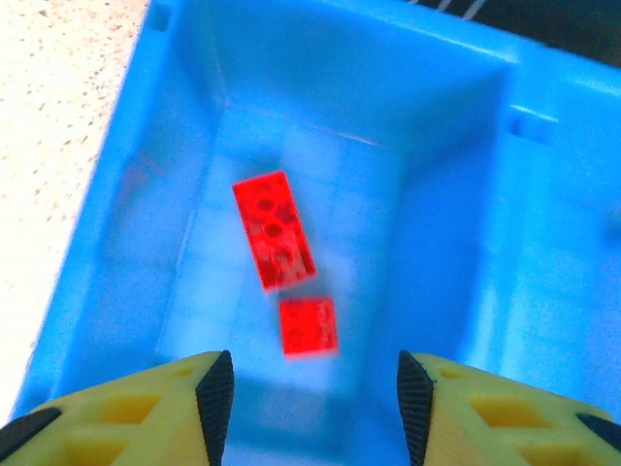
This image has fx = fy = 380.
the long brick seen at column 275, row 231 L/R of the gripper: Left.
approach-axis distance from fingertips to the short brick seen at column 309, row 326: 0.100 m.
forward reach from fingertips to the long brick seen at column 275, row 231: 0.126 m.
